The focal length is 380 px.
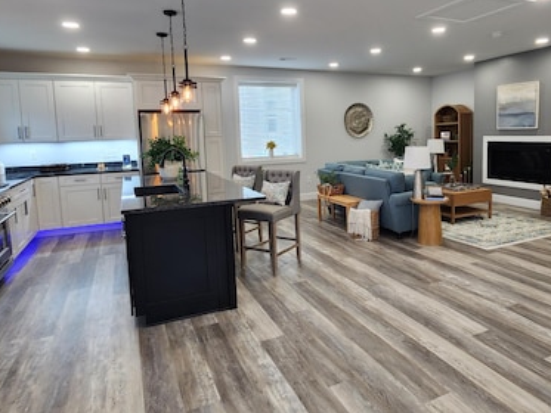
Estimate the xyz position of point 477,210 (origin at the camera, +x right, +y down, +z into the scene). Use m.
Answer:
(3.38, 0.05, 6.03)

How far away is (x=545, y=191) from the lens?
563 centimetres

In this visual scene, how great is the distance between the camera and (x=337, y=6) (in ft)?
12.1

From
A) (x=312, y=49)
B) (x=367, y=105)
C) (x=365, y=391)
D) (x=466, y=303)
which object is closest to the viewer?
(x=365, y=391)

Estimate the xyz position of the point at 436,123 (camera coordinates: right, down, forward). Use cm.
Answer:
(382, -198, 842)

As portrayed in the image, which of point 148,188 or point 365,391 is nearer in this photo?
point 365,391

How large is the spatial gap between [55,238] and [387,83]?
277 inches

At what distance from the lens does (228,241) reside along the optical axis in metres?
3.26

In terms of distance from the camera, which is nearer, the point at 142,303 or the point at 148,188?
the point at 142,303

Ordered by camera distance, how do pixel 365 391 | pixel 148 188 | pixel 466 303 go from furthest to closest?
pixel 148 188
pixel 466 303
pixel 365 391

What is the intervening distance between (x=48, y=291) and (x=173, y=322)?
1531 mm

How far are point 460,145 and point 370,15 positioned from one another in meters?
4.82

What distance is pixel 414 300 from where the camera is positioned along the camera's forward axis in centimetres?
322

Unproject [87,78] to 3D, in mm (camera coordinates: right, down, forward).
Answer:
(-2826, -2008, 6073)

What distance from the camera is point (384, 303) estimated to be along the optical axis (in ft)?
10.6

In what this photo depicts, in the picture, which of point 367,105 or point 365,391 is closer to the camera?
point 365,391

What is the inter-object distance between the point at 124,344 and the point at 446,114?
779cm

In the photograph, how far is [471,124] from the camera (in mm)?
7698

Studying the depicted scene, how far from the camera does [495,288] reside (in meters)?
3.30

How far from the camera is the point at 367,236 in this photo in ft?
16.3

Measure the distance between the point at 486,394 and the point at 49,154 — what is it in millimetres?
6614

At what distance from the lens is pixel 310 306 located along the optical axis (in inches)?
129

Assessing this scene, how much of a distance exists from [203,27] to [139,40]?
1.19 m
